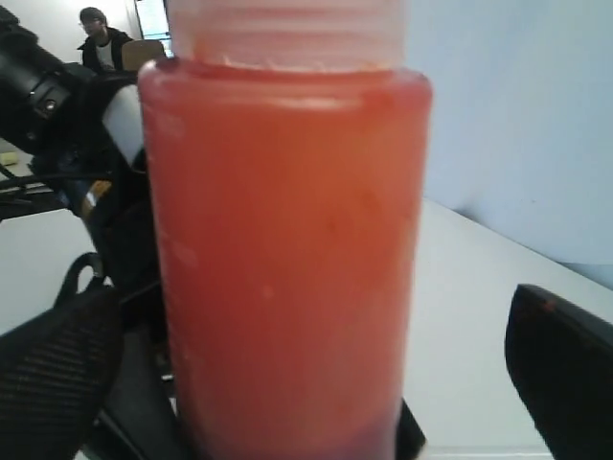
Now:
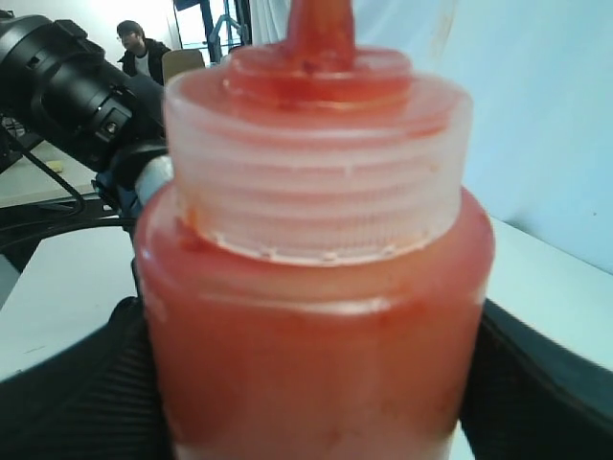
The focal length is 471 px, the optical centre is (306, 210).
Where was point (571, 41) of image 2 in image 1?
[511, 37]
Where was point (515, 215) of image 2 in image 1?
[465, 204]
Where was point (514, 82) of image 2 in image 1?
[461, 76]
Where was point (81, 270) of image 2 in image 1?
[35, 262]
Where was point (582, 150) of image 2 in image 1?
[522, 141]
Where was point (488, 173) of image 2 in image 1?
[438, 164]
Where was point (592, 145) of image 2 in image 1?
[530, 136]
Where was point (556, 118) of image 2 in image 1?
[499, 111]
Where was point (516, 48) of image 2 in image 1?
[462, 43]
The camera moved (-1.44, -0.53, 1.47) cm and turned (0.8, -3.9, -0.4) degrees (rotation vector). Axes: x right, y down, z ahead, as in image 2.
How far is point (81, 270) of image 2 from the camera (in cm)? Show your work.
In image 1: (35, 262)
Lens distortion: small
Without the rotation = (35, 262) rotated by (-0.8, 3.9, 0.4) degrees = (75, 265)
Disparity in x = 75 − 81 = -6 px, too small to triangulate
Depth by eye ≈ 69.6 cm
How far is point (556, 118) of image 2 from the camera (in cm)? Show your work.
In image 1: (499, 111)
Lens distortion: small
Without the rotation = (499, 111) rotated by (-0.8, 3.9, 0.4) degrees = (538, 116)
Disparity in x = 538 − 556 = -18 px
Pixels from centre = 538 − 306 = 232 px
Depth = (focal length × move right − pixels from centre × move ahead) ÷ disparity = (471 × (-1.44) − 232 × 1.47) ÷ (-18) = (-678.24 − 341.04) ÷ (-18) = -1019.28 ÷ (-18) = 56.6 cm
